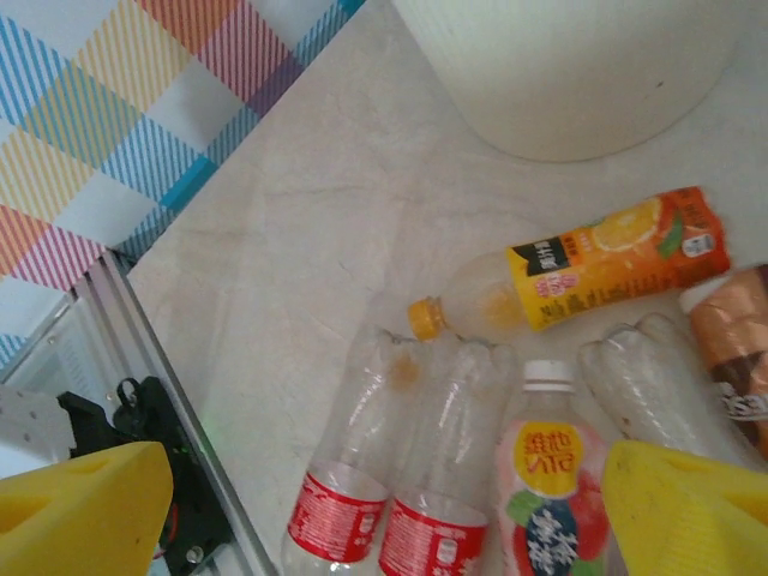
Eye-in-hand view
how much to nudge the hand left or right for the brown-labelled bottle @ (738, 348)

Right 18.9 cm.

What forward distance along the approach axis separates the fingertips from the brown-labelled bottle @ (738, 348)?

Approximately 14.2 cm.

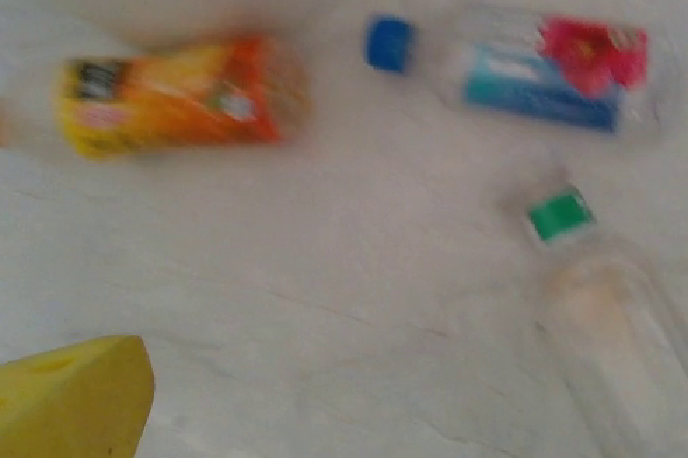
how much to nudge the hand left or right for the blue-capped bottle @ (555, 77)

Right 6.5 cm.

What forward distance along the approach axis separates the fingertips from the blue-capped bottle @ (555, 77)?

Approximately 18.8 cm.

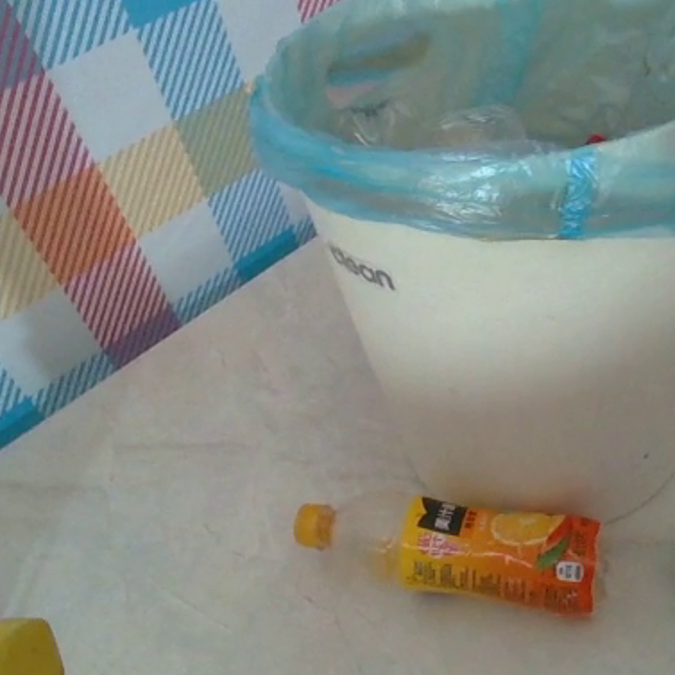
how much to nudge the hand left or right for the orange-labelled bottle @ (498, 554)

Right 5.6 cm.

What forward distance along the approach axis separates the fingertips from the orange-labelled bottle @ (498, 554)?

Approximately 26.8 cm.

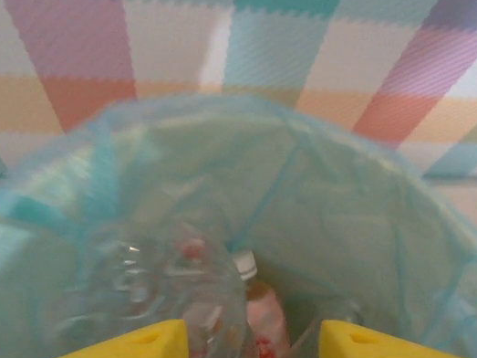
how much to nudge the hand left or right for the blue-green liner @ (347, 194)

Right 5.7 cm.

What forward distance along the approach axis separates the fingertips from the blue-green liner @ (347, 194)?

Approximately 12.6 cm.

